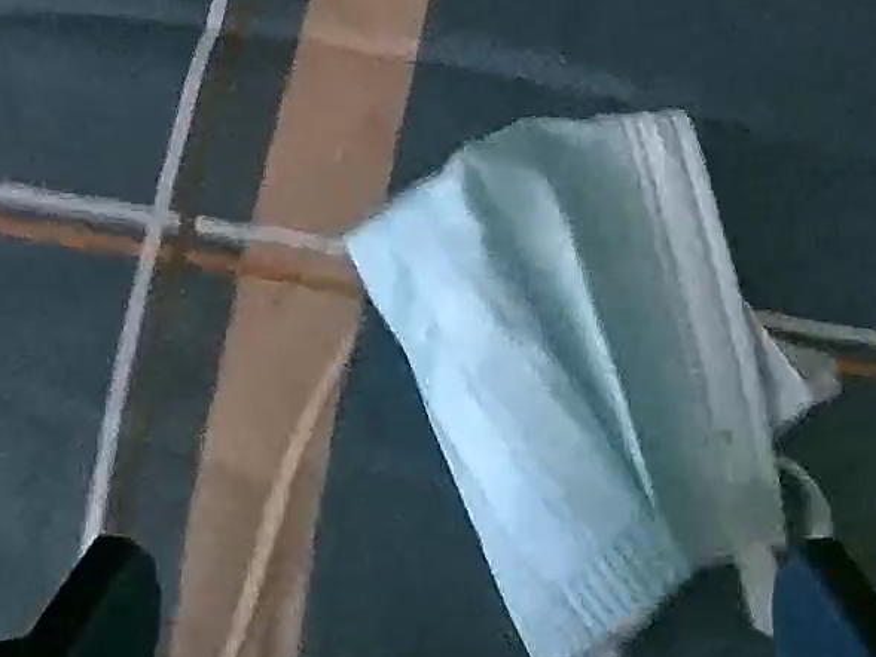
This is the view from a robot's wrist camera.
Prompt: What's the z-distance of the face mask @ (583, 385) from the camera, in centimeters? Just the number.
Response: 14.6

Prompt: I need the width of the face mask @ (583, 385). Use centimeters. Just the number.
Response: 6.0

